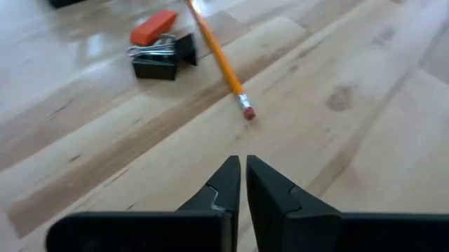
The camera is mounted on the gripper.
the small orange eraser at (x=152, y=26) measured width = 1.9 centimetres
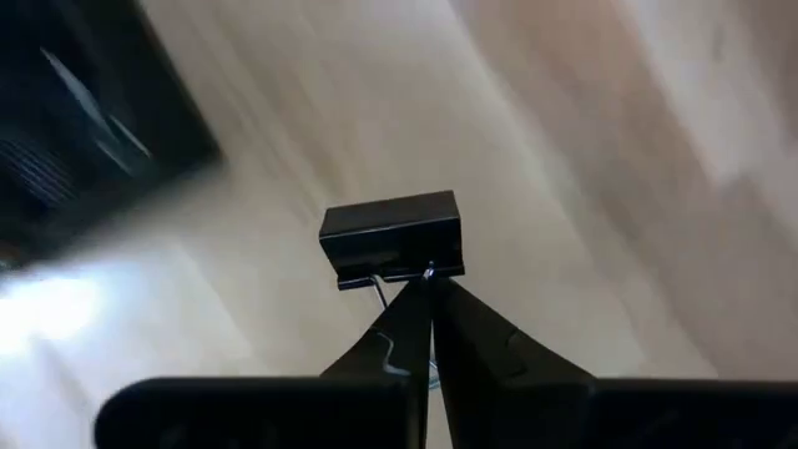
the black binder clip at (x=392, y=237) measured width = 2.1 centimetres
